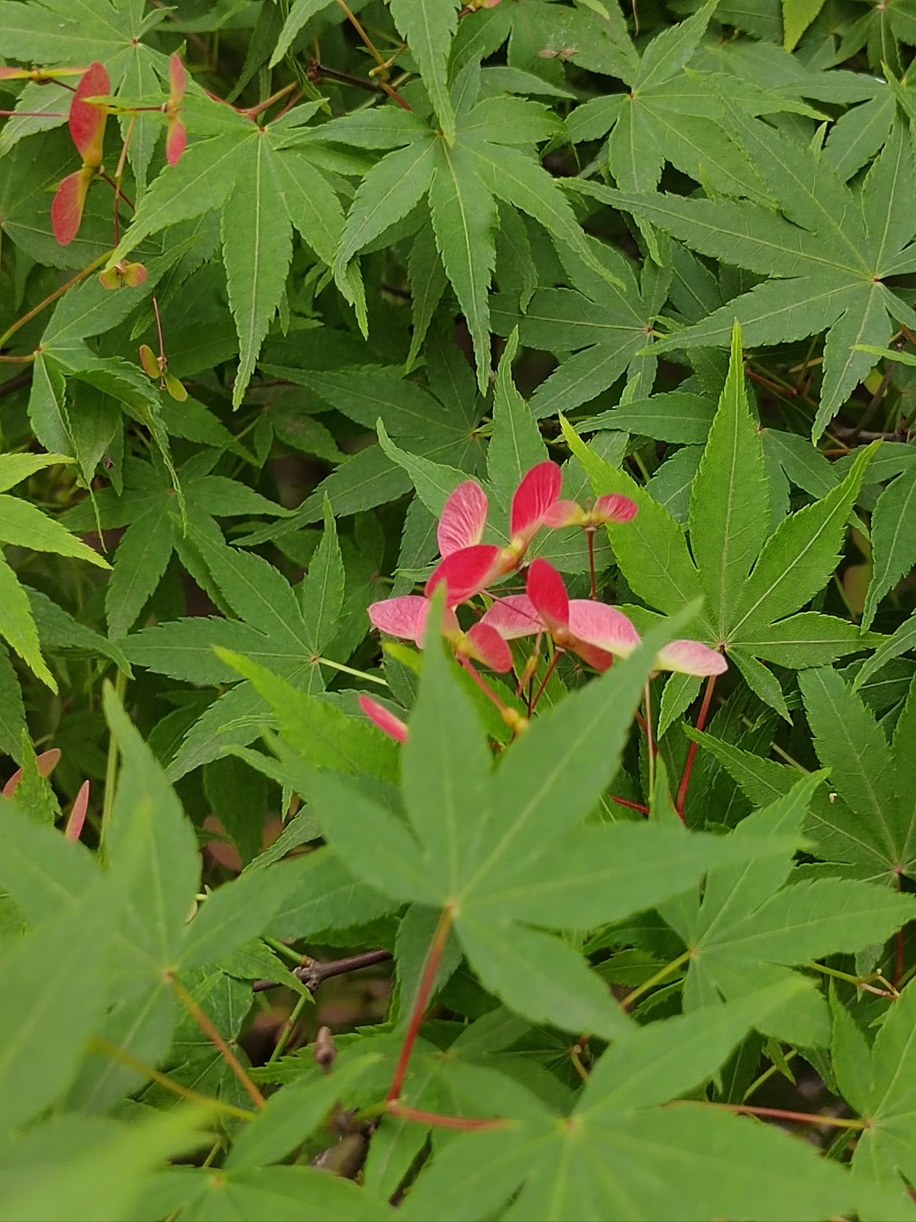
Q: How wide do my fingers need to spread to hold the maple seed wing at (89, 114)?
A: 0.006 m
